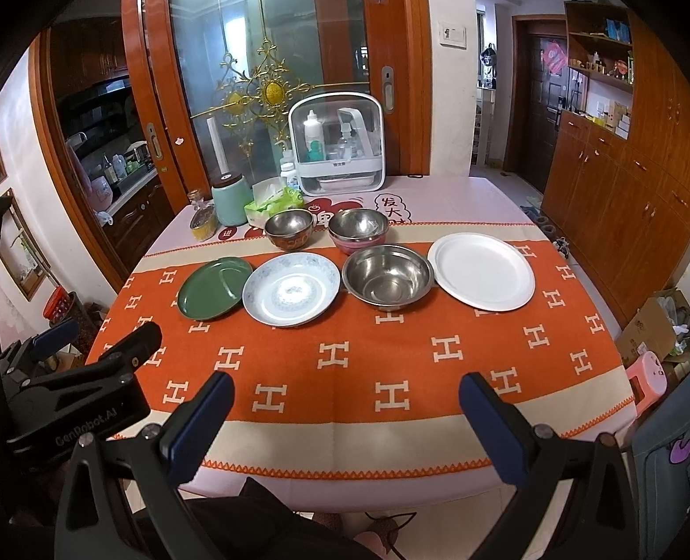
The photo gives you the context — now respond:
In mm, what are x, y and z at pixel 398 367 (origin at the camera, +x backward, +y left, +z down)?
(-367, -76, 125)

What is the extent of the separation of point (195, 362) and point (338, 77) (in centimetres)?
85.1

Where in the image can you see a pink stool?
(650, 382)

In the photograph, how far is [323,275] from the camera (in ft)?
1.652

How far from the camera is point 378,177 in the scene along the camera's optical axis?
0.747m

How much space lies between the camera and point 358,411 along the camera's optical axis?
1.062 feet

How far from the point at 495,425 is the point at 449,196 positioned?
76.6 centimetres

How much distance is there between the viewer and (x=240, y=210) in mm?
674

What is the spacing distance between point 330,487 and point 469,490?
0.172 meters

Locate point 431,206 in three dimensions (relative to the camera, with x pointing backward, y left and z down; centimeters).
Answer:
(-69.1, -23.4, -20.3)

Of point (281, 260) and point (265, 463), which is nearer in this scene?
point (265, 463)

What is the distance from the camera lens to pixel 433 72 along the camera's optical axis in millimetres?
612

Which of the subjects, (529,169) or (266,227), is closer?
(266,227)

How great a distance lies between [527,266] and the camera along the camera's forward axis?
1.527 feet

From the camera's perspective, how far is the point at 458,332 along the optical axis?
0.399m

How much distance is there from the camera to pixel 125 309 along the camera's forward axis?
50.2 cm

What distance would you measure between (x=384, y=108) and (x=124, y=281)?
152.3cm

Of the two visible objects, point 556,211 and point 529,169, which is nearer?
point 556,211
